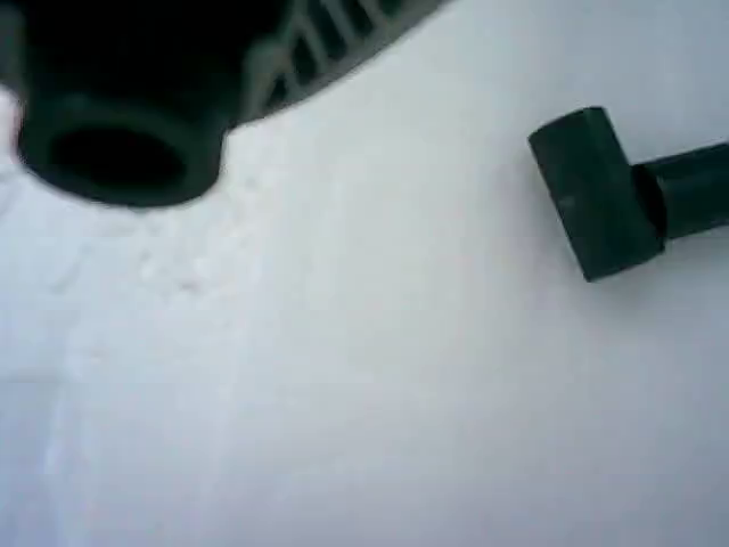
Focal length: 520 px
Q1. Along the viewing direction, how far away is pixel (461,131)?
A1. 24.0 centimeters

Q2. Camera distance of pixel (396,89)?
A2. 23.7 centimeters

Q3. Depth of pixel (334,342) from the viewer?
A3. 25.3 centimeters

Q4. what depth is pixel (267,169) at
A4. 24.2 centimeters

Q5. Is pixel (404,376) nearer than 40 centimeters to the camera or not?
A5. yes

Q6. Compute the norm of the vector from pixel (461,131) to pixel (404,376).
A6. 12.0 centimeters

